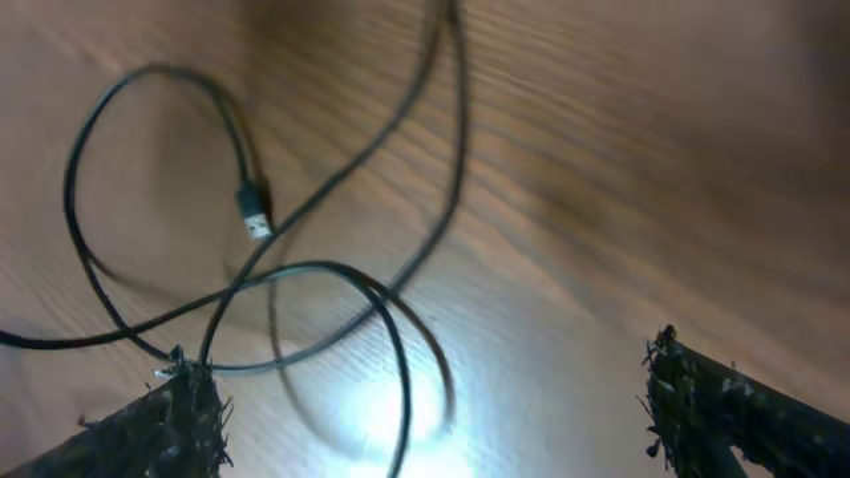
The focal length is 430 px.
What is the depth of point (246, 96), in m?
0.269
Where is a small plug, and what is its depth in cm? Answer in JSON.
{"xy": [253, 210], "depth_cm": 25.3}
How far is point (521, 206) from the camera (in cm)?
21.3
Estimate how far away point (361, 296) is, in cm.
23.6
